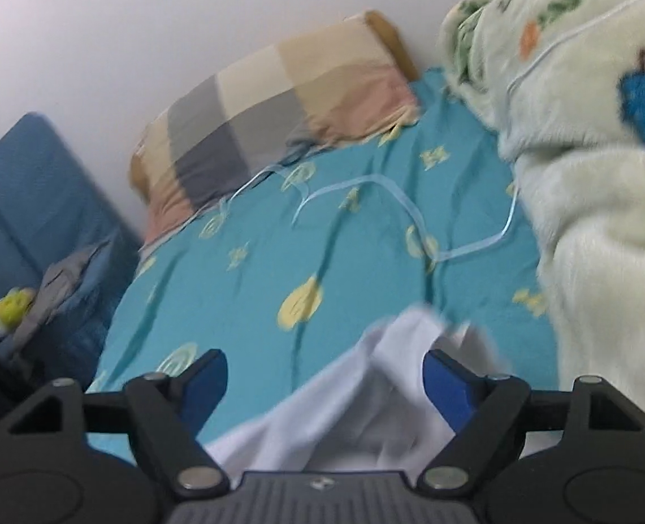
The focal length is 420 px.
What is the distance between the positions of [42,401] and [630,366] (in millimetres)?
205

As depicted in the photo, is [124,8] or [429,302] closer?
[429,302]

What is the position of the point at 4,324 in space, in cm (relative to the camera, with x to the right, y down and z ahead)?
(-99.7, 19.8, 103.5)

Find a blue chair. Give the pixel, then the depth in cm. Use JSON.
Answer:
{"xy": [29, 201], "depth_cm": 116.8}

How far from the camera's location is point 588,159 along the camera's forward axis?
0.692 feet

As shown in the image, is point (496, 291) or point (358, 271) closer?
point (496, 291)

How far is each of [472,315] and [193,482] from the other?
1.180ft

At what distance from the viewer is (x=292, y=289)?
53.0cm

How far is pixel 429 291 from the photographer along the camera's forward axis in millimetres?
430

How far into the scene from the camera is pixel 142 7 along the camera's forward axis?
38.27 inches

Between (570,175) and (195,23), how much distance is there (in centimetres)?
113.1

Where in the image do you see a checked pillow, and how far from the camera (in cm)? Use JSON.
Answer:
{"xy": [272, 99], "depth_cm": 91.6}

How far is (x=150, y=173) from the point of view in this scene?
3.395 ft

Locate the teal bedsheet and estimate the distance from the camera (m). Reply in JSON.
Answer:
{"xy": [261, 258], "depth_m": 0.631}

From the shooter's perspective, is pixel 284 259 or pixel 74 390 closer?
pixel 74 390

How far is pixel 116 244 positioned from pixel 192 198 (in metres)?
0.431

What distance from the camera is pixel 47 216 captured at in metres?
1.204

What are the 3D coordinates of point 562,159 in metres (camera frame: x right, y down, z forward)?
(0.171, -0.073, 0.260)

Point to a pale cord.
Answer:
[377, 179]

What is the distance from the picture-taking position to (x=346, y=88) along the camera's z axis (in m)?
0.868

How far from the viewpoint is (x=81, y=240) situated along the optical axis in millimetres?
1268
